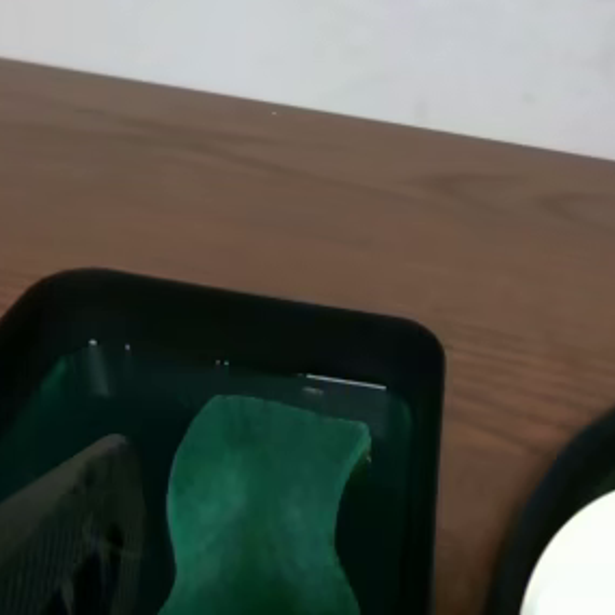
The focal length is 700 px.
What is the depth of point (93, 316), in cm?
33.0
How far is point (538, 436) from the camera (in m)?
0.328
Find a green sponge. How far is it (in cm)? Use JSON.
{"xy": [266, 460], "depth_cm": 25.9}
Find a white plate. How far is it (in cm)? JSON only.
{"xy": [588, 572], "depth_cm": 25.1}
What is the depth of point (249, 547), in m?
0.234
